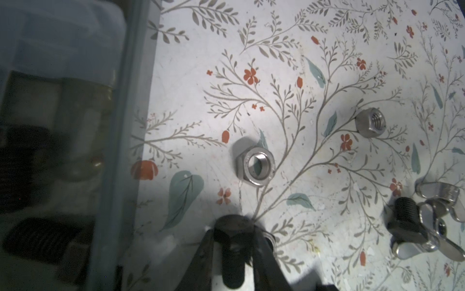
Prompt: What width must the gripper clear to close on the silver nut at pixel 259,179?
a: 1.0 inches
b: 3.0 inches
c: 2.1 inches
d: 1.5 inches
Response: a

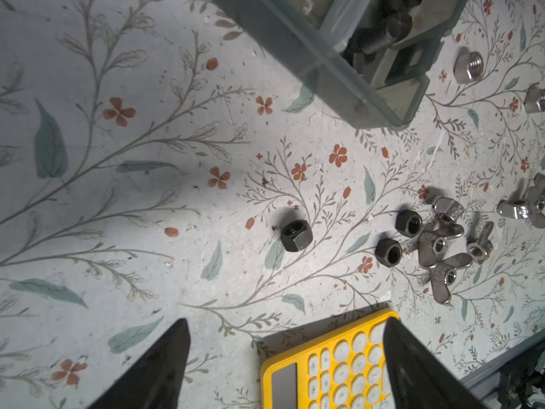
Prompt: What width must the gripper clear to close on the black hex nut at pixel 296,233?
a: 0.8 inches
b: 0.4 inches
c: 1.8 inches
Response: a

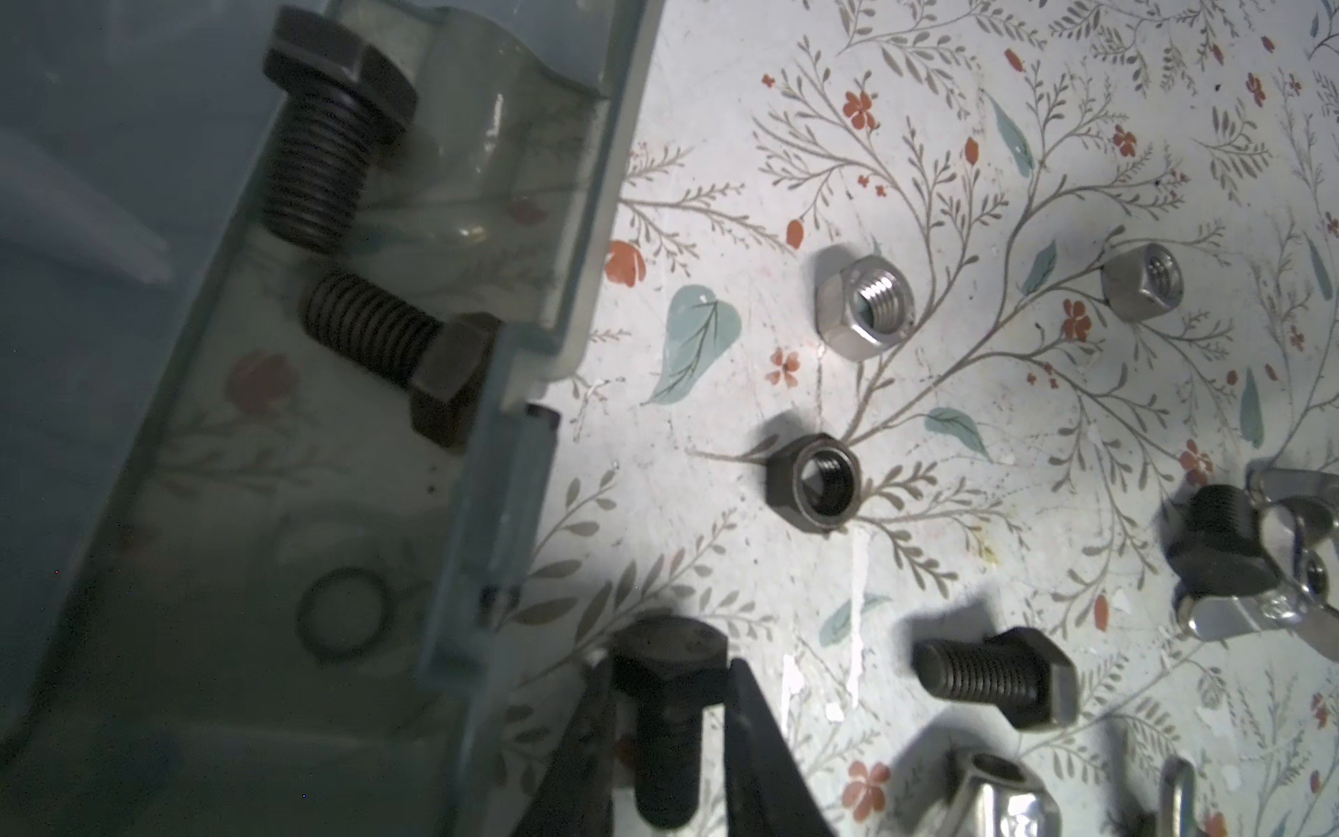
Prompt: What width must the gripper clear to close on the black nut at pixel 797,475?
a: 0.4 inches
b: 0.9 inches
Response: b

